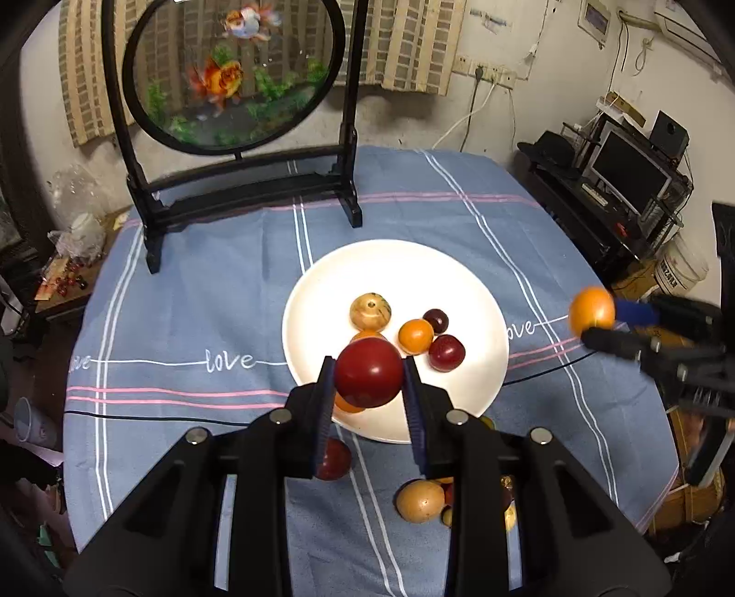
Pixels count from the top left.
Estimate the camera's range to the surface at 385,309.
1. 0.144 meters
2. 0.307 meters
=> 2
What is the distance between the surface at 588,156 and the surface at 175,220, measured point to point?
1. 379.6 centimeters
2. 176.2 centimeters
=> 2
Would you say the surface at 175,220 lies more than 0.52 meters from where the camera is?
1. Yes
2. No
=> 2
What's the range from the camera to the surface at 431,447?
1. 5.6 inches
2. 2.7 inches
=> 2
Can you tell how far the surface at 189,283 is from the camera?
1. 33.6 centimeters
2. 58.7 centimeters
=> 1
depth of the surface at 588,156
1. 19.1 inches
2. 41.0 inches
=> 2
